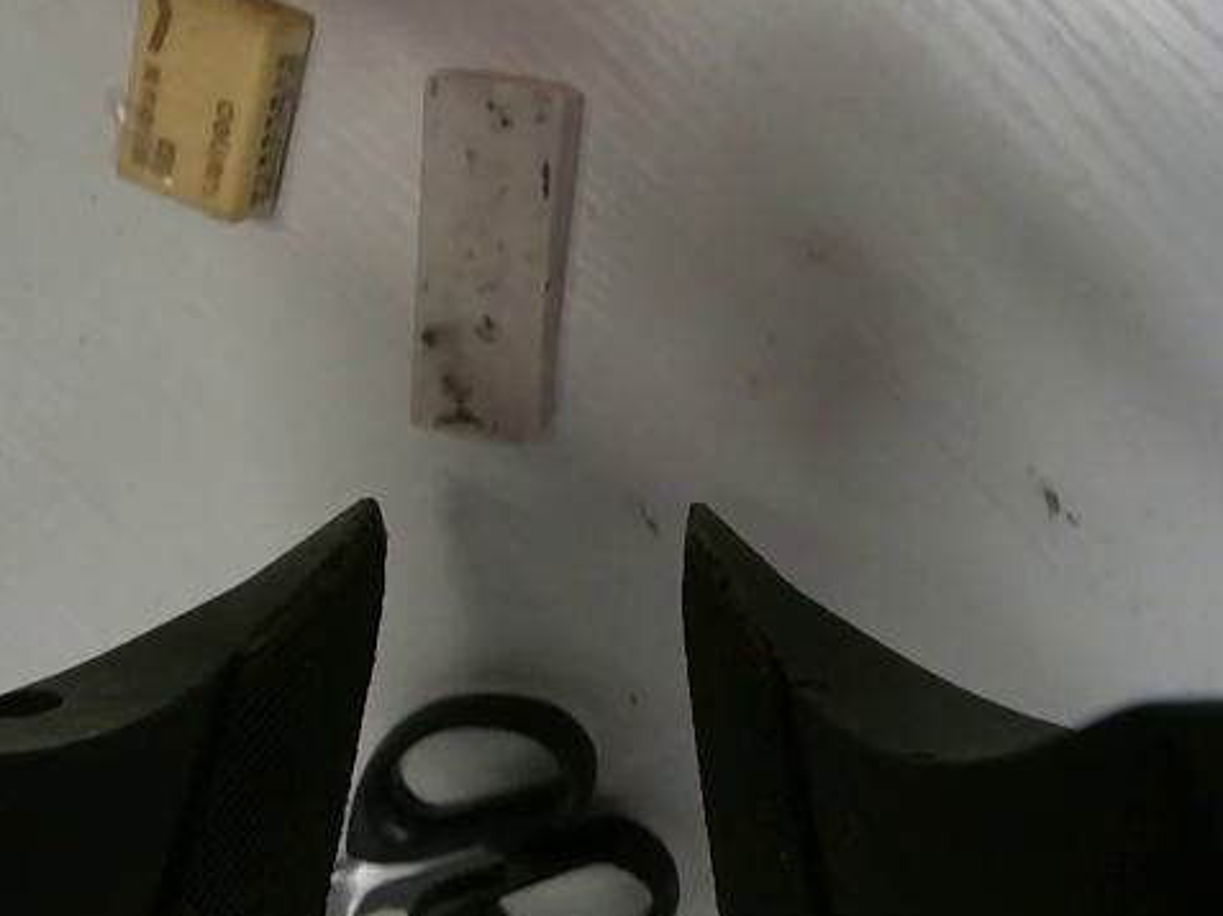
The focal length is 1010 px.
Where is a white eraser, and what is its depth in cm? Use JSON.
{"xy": [496, 255], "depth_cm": 14.7}
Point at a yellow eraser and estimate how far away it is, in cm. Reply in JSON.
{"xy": [214, 116], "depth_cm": 14.8}
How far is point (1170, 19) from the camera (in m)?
0.123
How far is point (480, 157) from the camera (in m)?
0.142
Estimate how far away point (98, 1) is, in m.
0.159
